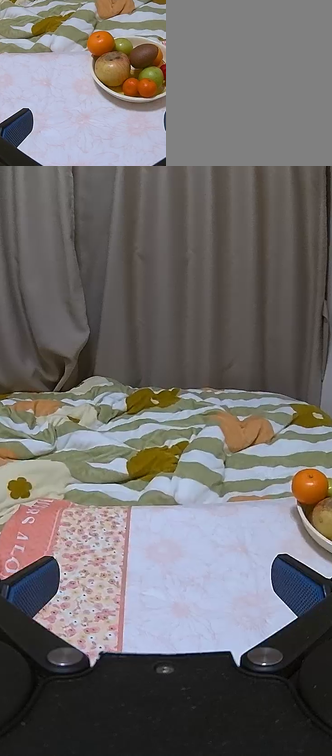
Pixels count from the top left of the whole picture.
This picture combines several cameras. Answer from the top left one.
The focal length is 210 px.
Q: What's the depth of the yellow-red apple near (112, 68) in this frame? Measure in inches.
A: In camera coordinates, the yellow-red apple near (112, 68) has a depth of 15.5 in.
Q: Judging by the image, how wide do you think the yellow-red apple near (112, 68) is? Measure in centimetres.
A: The yellow-red apple near (112, 68) is approximately 7.1 cm in width.
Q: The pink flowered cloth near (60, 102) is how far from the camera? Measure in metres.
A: Along the camera's viewing axis, the pink flowered cloth near (60, 102) is 0.414 m out.
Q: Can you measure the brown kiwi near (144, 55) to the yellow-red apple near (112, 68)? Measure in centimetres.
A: The segment joining the brown kiwi near (144, 55) and the yellow-red apple near (112, 68) has a length of 6.9 cm.
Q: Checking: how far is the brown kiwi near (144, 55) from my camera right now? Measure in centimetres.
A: The brown kiwi near (144, 55) is at a depth of 40.6 cm.
